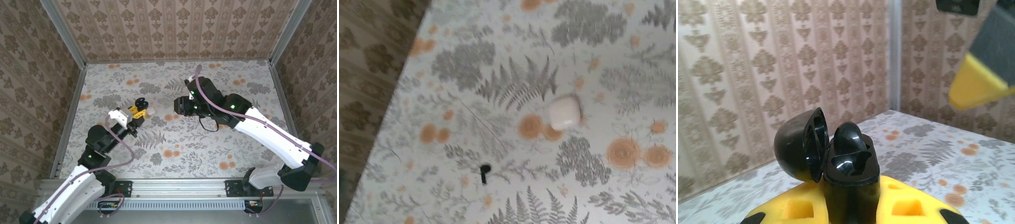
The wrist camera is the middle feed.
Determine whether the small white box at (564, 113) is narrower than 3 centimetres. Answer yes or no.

no

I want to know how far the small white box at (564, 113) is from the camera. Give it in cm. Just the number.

41.0

